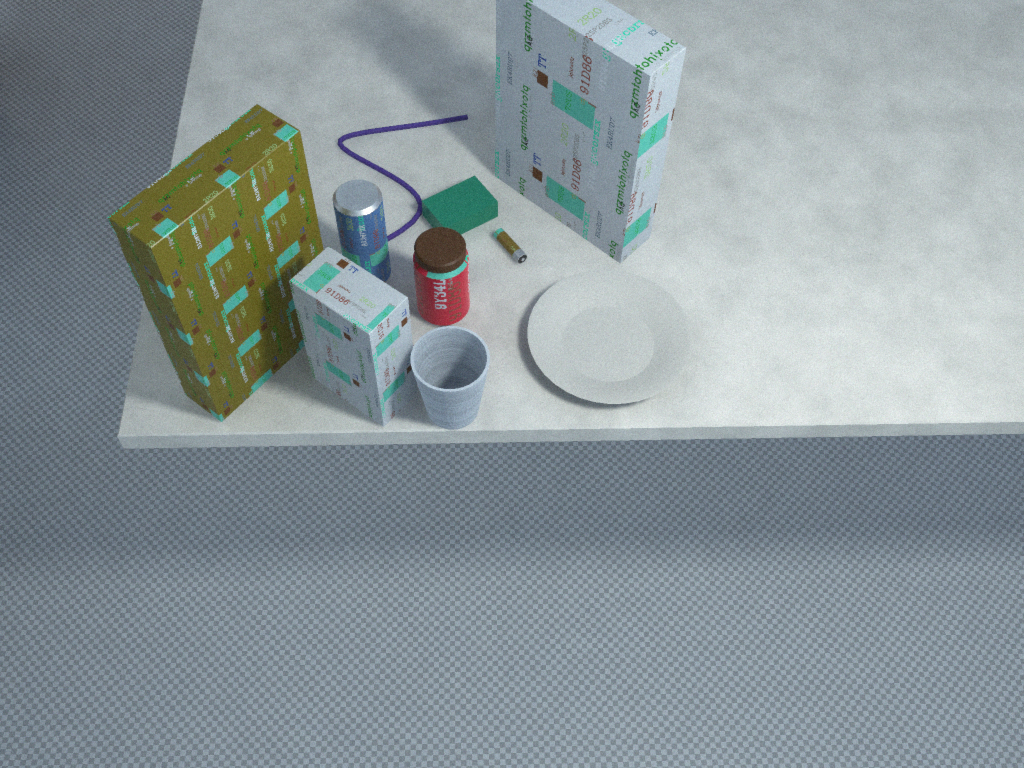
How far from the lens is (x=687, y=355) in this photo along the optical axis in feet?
3.894

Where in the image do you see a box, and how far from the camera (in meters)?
(585, 115), 1.152 meters

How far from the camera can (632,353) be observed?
1208 mm

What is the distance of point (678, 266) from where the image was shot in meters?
1.283

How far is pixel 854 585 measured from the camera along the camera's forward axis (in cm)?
195.6

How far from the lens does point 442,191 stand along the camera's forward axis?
51.39 inches

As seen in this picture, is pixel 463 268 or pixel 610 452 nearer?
pixel 463 268

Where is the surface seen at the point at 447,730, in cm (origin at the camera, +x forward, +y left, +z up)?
(180.2, 10.8, -57.9)

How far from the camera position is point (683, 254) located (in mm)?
1293

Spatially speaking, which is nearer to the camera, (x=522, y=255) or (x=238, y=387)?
(x=238, y=387)

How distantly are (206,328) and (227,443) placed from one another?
0.172m

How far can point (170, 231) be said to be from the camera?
0.923 meters

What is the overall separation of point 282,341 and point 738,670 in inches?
43.03

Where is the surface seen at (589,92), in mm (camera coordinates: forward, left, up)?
(1123, -81, 304)

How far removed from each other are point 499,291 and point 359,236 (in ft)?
0.595

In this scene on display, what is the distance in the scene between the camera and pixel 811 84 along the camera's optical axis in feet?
4.787

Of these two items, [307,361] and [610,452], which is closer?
[307,361]

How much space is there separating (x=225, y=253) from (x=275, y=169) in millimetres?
91
